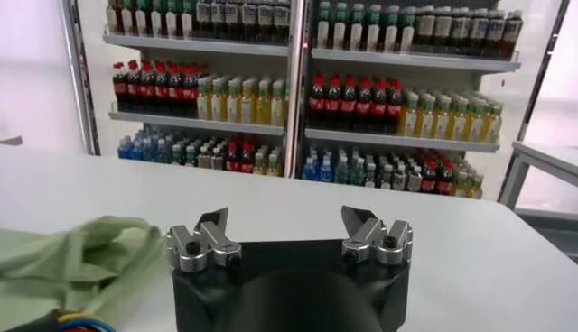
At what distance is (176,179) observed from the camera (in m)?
0.572

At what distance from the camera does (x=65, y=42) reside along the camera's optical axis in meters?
1.941

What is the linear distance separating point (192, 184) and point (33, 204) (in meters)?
0.237

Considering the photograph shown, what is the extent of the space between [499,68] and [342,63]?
2.245 feet

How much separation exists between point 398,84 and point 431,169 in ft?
1.382

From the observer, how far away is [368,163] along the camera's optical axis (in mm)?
1411

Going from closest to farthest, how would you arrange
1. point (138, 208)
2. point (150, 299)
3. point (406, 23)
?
1. point (150, 299)
2. point (138, 208)
3. point (406, 23)

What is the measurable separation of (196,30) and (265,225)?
1203 mm

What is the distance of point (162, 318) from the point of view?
0.966 feet

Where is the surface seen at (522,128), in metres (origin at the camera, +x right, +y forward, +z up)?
(0.916, 1.165, 0.154)

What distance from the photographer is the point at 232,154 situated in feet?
4.812

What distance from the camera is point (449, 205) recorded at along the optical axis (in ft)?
1.833

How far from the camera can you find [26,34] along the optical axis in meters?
1.934

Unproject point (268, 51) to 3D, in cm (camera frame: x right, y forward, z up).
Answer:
(-10.4, 130.5, 51.0)

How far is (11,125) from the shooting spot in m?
2.143

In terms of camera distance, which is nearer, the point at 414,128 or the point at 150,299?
the point at 150,299

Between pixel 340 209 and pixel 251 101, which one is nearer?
pixel 340 209
